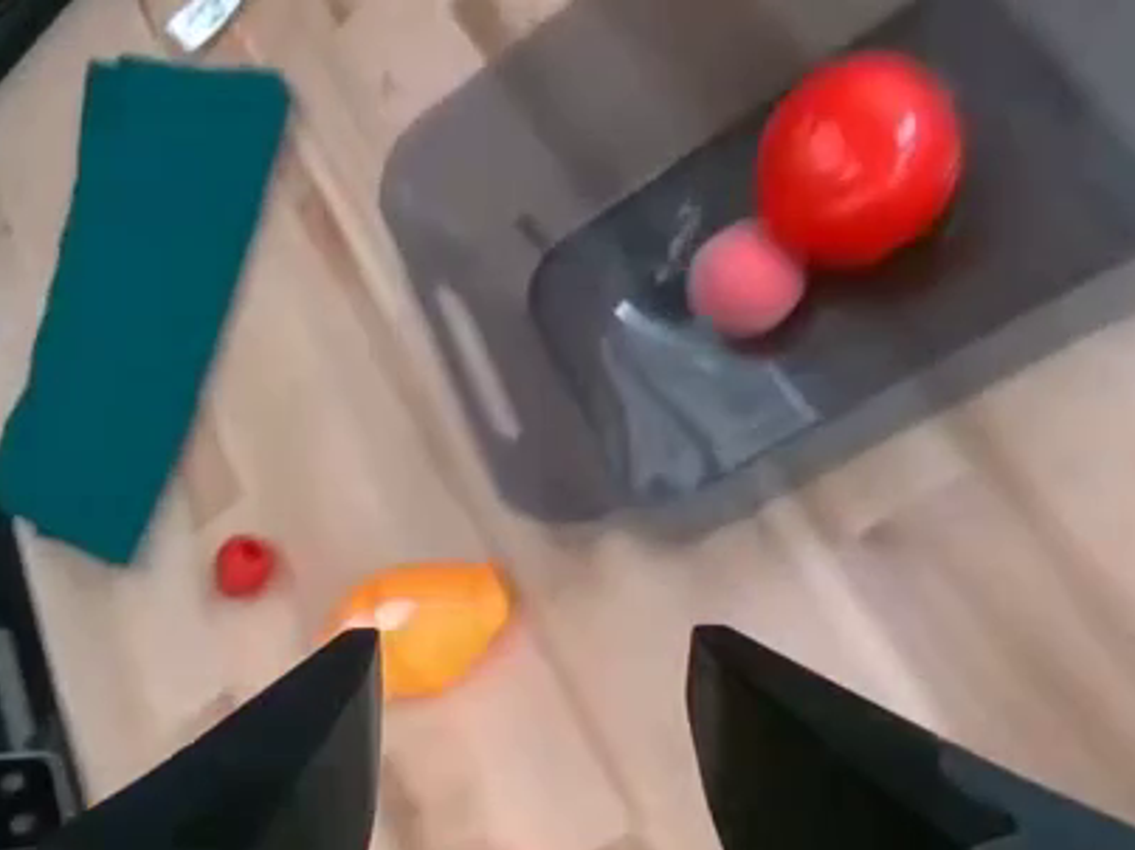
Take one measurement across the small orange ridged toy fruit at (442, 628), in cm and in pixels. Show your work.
Actual span ≈ 4.3 cm
Opposite edges: (400, 562), (468, 669)
Span in pixels = √((468 - 400)² + (669 - 562)²) = 127 px
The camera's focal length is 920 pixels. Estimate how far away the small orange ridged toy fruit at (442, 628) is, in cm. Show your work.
Depth = focal length × actual span / span in pixels = 920 × 4.3 / 127 = 31.1 cm
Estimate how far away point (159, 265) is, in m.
0.436
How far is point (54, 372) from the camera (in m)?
0.457
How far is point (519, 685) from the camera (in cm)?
31.0
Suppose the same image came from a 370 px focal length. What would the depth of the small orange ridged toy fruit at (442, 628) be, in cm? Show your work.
Depth = focal length × actual span / span in pixels = 370 × 4.3 / 127 = 12.5 cm
